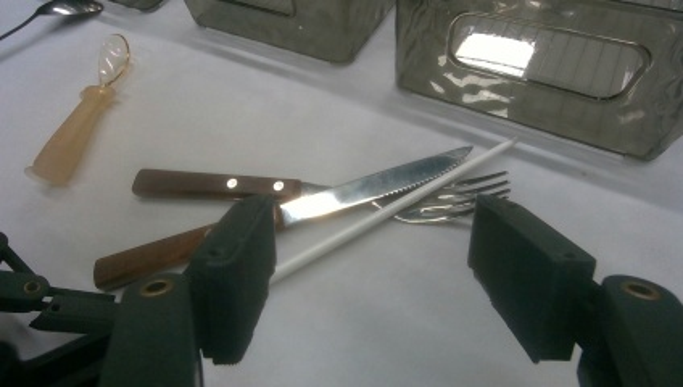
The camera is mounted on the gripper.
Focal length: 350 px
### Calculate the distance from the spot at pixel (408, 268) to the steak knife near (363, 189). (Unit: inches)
1.8 inches

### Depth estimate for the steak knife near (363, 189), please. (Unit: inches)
7.3 inches

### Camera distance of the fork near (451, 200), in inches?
7.1 inches

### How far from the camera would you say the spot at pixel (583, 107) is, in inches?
6.8 inches

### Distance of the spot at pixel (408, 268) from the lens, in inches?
6.6 inches

